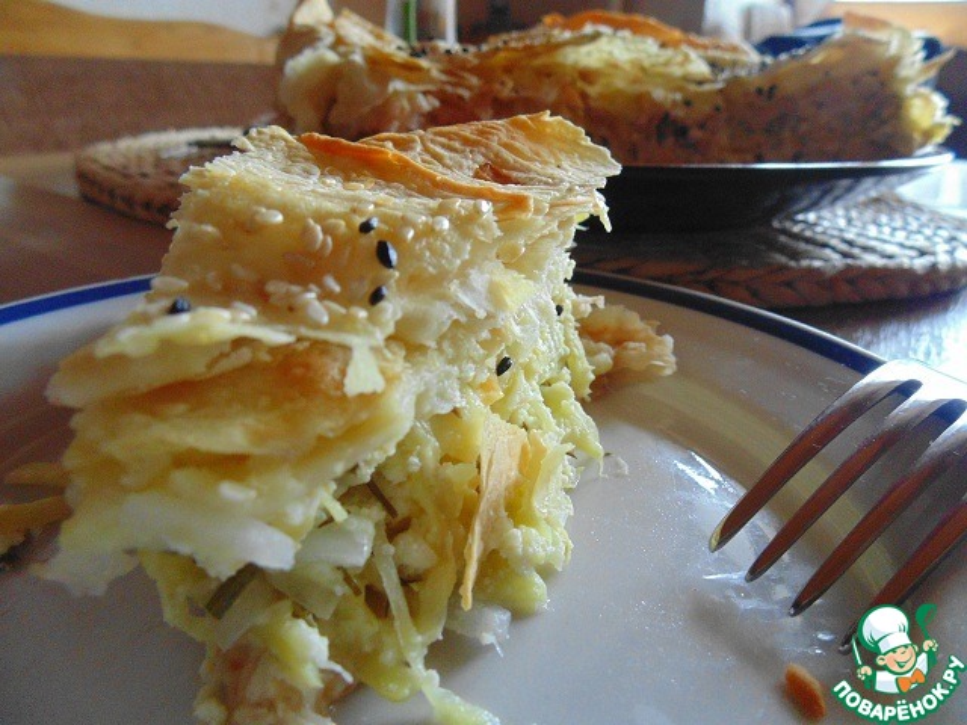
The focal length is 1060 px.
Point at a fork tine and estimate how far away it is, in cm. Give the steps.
Location: (812, 444)
Opposite edges: (709, 541), (905, 361)
Apparent span = sqrt((905 - 709)**2 + (541 - 361)**2) = 266 px
Real span ~ 3.7 cm
Depth = focal length * real span / apparent span = 1060 * 3.7 / 266 = 14.7 cm
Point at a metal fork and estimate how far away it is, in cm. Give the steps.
Location: (854, 465)
Opposite edges: (751, 580), (960, 381)
Apparent span = sqrt((960 - 751)**2 + (580 - 381)**2) = 289 px
Real span ~ 3.8 cm
Depth = focal length * real span / apparent span = 1060 * 3.8 / 289 = 13.9 cm
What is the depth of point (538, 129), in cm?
16.3
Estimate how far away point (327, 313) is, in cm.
11.1
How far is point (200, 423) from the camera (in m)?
0.102
